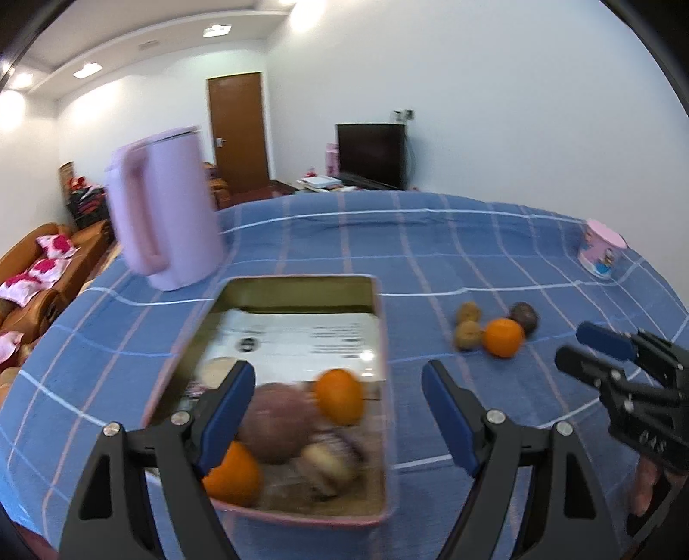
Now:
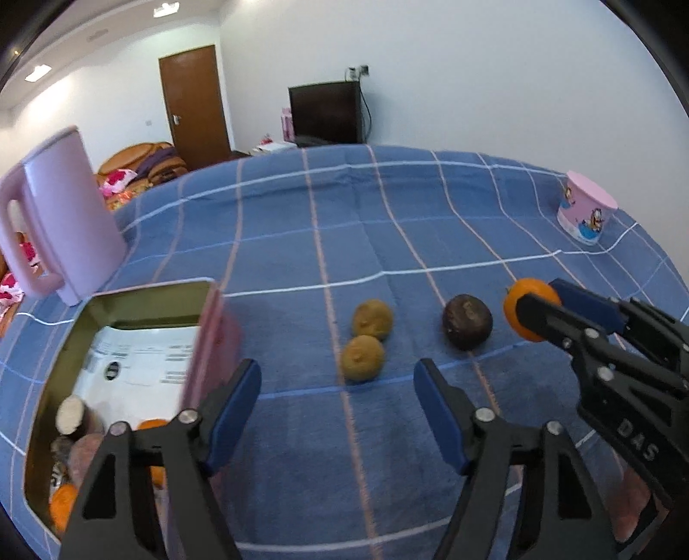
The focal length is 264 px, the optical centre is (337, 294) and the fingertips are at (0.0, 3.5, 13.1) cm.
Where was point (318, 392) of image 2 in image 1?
[442, 356]
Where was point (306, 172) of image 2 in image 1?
[398, 211]
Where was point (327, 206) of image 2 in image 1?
[413, 240]
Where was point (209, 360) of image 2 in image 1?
[387, 331]
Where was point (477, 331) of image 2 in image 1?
[531, 324]
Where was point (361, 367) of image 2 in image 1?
[472, 339]
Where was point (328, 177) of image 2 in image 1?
[413, 217]
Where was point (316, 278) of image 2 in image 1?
[420, 289]
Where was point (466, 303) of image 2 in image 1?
[523, 307]
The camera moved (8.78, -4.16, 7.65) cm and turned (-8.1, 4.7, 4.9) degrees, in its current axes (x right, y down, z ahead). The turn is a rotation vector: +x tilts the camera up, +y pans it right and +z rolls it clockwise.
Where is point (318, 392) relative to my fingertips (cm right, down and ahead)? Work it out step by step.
Match in image 1: (442, 356)
Lens distortion: too large to triangulate
Depth ≈ 14.8 cm
Right of the camera ≈ -1.1 cm
Down from the camera ≈ 5.8 cm
Offset = (right, down, depth) − fingertips = (-1.1, 5.8, 14.8) − (0.0, 3.5, 13.1) = (-1.1, 2.3, 1.7) cm
Between the fingers? no
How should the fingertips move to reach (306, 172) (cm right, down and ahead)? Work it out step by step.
Match in image 1: (398, 211)
Lens distortion: too large to triangulate
Depth ≈ 30.2 cm
Right of the camera ≈ -3.8 cm
Down from the camera ≈ -15.2 cm
Offset = (right, down, depth) − fingertips = (-3.8, -15.2, 30.2) − (0.0, 3.5, 13.1) = (-3.8, -18.7, 17.1) cm
Between the fingers? no
